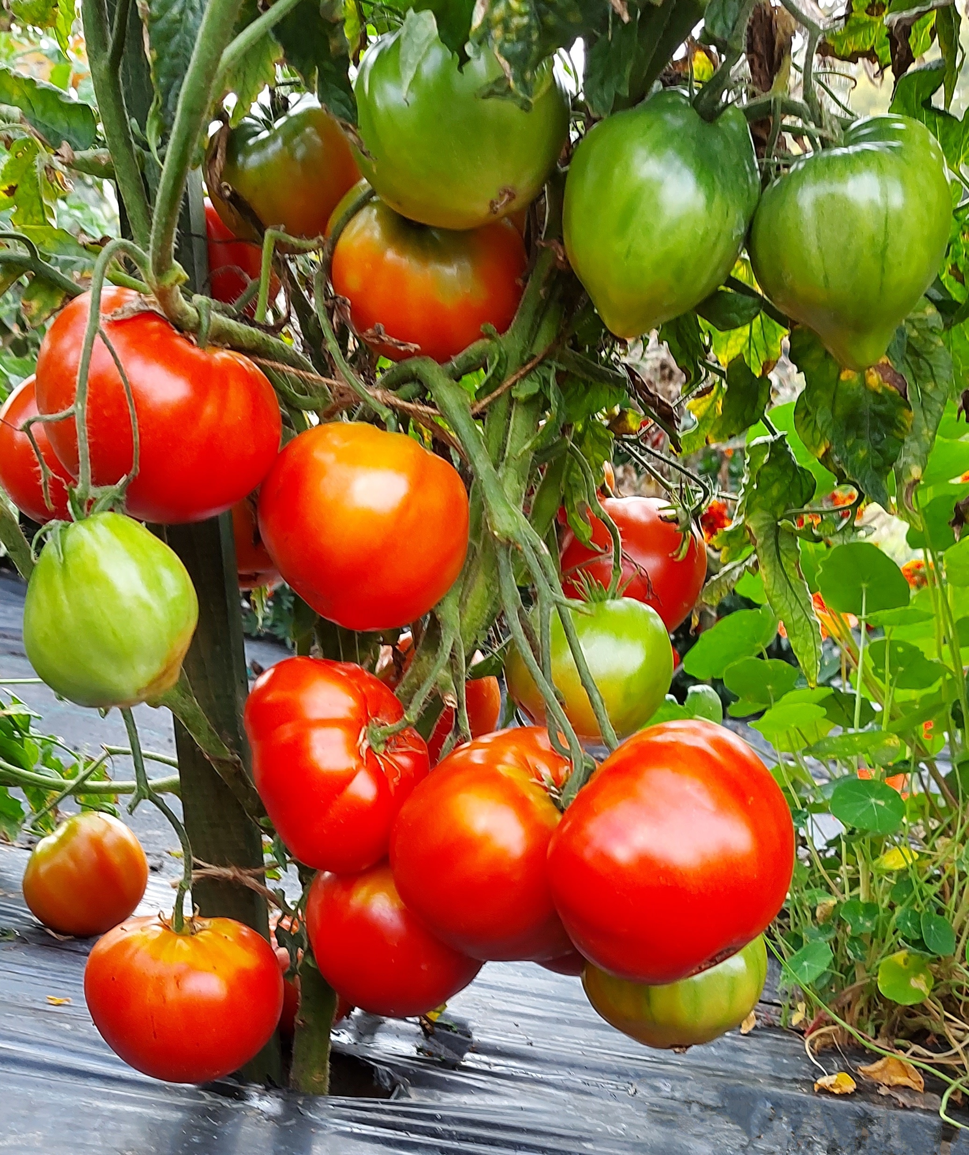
* **the round nasturtium leaf seen at x=862, y=580 aperture needed:** 54 mm.
* **proximity winner the round nasturtium leaf seen at x=862, y=580 vs the green tomato seen at x=855, y=234:** The green tomato.
* **the green tomato seen at x=855, y=234 - width:** 77 mm.
* **width of the small unripe tomato seen at x=85, y=876:** 63 mm.
* **the red tomato seen at x=671, y=853 measured width:** 85 mm.
